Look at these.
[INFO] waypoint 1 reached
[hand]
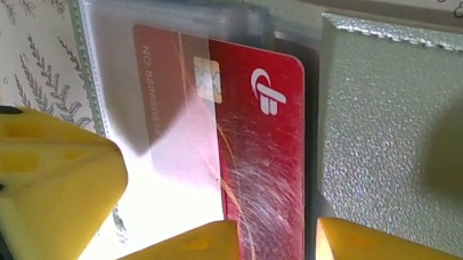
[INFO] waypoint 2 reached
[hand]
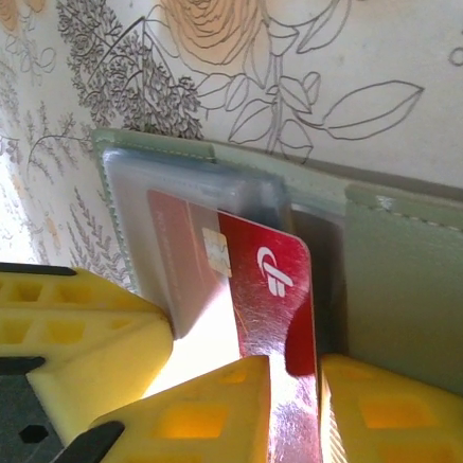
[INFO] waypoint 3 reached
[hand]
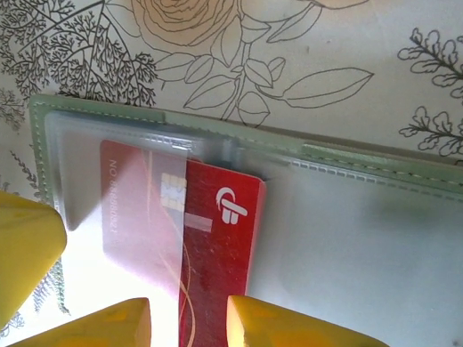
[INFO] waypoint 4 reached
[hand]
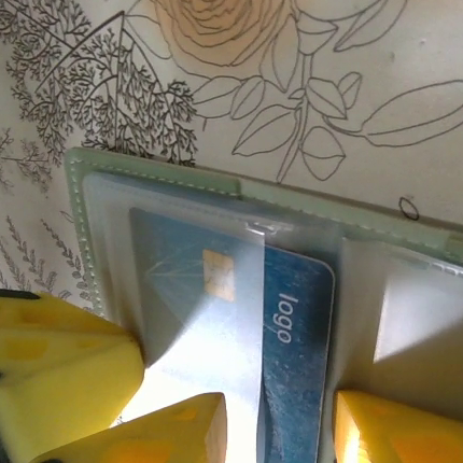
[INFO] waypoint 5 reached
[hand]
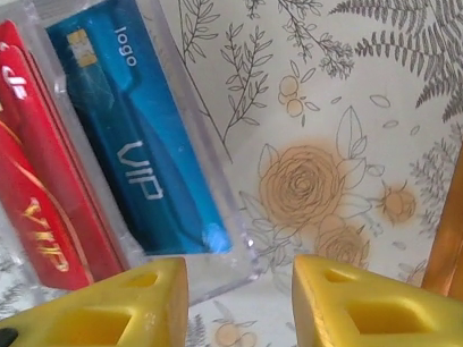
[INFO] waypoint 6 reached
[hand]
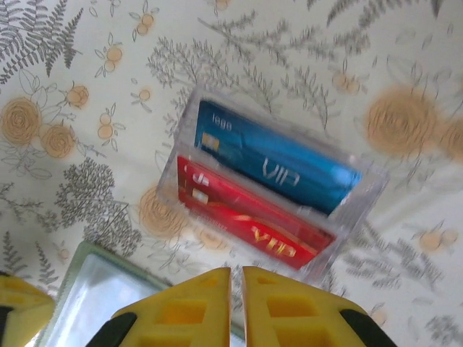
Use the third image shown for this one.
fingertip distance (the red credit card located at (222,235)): 2.3 cm
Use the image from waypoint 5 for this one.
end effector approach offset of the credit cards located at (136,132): 5.3 cm
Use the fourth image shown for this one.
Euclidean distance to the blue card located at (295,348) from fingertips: 1.5 cm
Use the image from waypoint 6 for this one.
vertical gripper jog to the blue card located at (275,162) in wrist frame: 1.4 cm up
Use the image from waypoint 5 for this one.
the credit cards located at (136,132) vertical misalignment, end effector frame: 0.7 cm up
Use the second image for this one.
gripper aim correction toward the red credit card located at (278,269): 0.3 cm left and 2.8 cm up
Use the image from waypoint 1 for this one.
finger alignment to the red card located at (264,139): 0.3 cm left and 1.3 cm up
